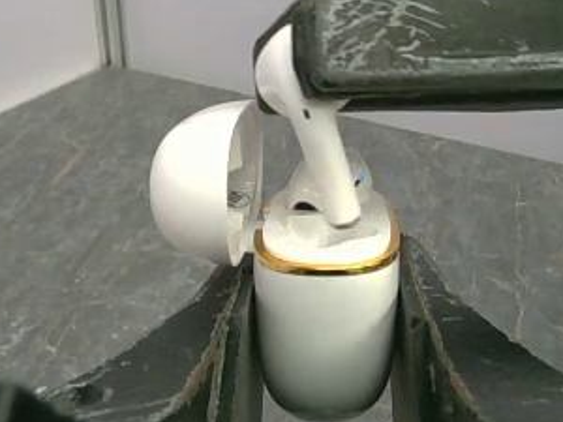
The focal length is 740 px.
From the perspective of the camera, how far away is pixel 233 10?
921 millimetres

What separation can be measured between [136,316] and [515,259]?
12.26 inches

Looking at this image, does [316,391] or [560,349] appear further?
[560,349]

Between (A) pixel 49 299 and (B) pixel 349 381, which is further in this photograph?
(A) pixel 49 299

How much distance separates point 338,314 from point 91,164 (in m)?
0.686

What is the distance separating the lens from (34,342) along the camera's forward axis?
53.1 centimetres

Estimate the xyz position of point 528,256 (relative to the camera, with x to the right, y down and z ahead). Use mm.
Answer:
(212, 39, 620)

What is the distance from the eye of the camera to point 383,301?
0.354 feet

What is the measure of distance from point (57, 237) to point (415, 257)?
0.551m

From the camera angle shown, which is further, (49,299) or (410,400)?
(49,299)

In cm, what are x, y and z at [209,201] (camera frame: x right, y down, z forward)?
(-1.0, -0.1, 10.5)

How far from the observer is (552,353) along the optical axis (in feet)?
1.696

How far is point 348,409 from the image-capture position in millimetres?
112

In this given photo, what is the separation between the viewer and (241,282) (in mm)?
120

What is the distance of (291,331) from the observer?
10.8 cm

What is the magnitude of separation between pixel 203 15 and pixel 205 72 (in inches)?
2.99

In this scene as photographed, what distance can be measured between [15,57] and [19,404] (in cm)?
93.4

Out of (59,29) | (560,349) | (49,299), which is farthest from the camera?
(59,29)

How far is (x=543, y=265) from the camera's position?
1.997ft

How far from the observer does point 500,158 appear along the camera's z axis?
0.776 meters

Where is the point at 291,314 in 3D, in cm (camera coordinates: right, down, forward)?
(0.2, 1.5, 10.7)

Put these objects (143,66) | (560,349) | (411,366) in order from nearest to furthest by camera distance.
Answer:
1. (411,366)
2. (560,349)
3. (143,66)

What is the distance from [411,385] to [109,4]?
38.66 inches
